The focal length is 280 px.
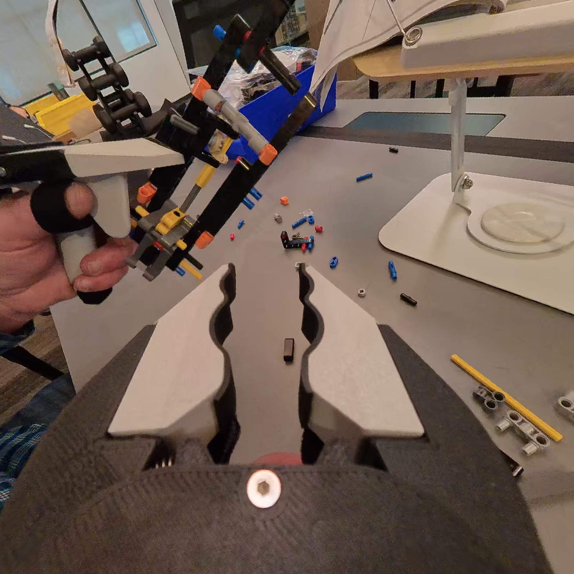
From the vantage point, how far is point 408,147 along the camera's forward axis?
1.551 ft

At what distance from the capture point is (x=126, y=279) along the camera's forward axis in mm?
416

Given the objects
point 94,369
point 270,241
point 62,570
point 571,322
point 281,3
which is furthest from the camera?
point 270,241

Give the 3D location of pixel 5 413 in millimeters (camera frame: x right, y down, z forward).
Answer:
(-1272, 571, 1172)

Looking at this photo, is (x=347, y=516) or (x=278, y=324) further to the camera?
(x=278, y=324)

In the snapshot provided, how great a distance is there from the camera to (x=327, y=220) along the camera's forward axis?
0.396 meters

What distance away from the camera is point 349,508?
47 millimetres

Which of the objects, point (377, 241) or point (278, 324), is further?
point (377, 241)

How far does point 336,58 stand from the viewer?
0.930 feet

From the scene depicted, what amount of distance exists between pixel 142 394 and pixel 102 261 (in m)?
0.190

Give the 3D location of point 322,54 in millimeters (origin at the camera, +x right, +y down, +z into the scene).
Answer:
(40, -273, 343)

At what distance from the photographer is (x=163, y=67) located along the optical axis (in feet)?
14.295

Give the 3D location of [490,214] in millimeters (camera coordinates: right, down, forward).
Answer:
(210, -75, 312)

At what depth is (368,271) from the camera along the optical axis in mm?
314

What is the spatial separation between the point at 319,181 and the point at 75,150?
1.222 feet

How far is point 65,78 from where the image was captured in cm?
169.3

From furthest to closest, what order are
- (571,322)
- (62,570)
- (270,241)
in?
1. (270,241)
2. (571,322)
3. (62,570)

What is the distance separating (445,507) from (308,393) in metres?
0.033

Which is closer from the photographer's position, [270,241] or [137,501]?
[137,501]

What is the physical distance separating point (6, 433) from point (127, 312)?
0.554 ft

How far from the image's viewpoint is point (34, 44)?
337.4 centimetres

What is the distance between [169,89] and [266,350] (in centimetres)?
568.8

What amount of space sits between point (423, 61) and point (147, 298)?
37.6 cm
